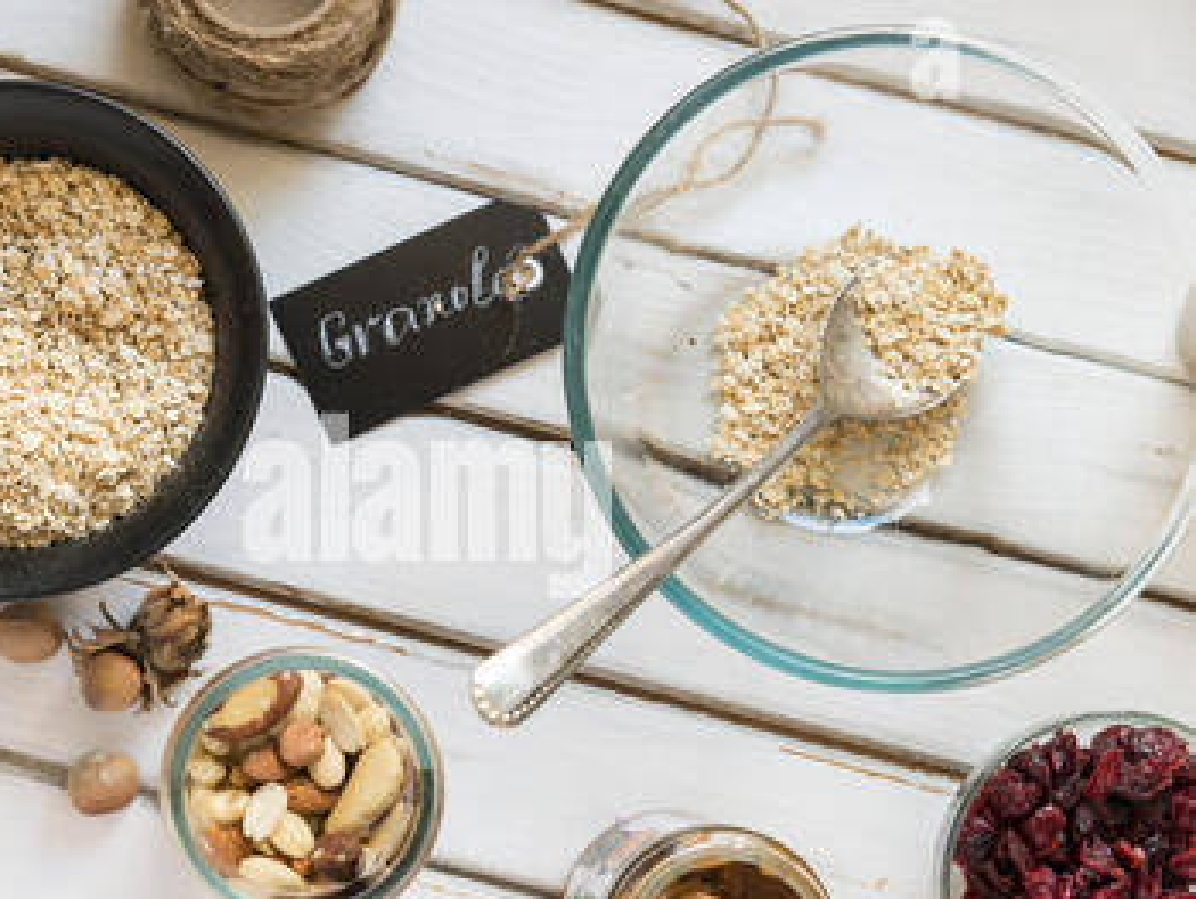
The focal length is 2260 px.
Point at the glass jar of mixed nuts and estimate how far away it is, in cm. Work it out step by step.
Location: (302, 787)
Edges: (186, 709), (418, 869)
Apparent size = √((418 − 186)² + (869 − 709)²) = 282 px
True size ≈ 8.2 cm
Depth = focal length × true size / apparent size = 2260 × 8.2 / 282 = 65.7 cm
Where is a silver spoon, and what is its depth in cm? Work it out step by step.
Location: (650, 569)
Edges: (483, 716), (879, 360)
Apparent size = √((879 − 483)² + (716 − 360)²) = 532 px
True size ≈ 14.2 cm
Depth = focal length × true size / apparent size = 2260 × 14.2 / 532 = 60.3 cm
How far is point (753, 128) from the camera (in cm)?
66.2
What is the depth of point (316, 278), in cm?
69.2
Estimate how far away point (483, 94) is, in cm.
69.6
